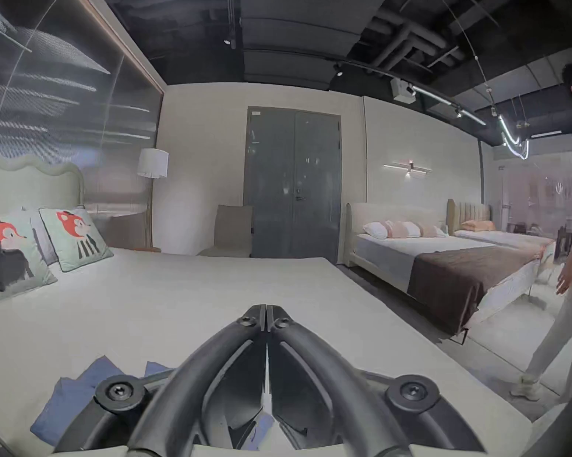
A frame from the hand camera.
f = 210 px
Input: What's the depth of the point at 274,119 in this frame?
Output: Around 2.79m.
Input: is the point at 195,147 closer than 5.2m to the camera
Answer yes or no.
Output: Yes.
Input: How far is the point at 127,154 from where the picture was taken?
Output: Around 1.89m.
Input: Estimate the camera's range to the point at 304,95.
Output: Around 2.81m.
